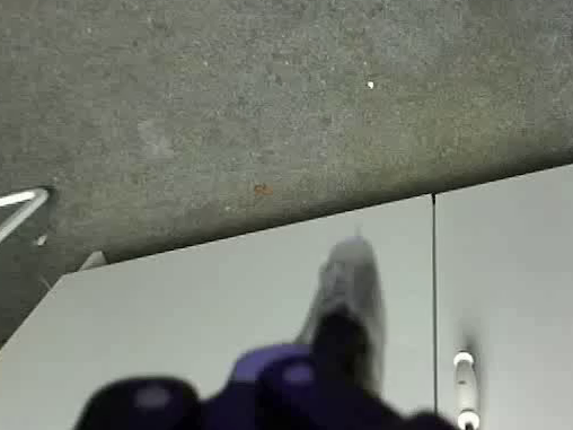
From where this photo was taken, how far away is the spot at [301, 22], in m? Digits only. -> 1.51
Check: the spot at [158, 99] nearer than 3 m to camera? (Y/N) -> Y
What's the distance to the spot at [99, 160] from the camera position, in m? Digits only. -> 1.68
What's the distance to the spot at [217, 27] from the camera position, in m? Digits only. -> 1.54
At what distance from the camera does the spot at [465, 52] appear, in m? Digits only. -> 1.46
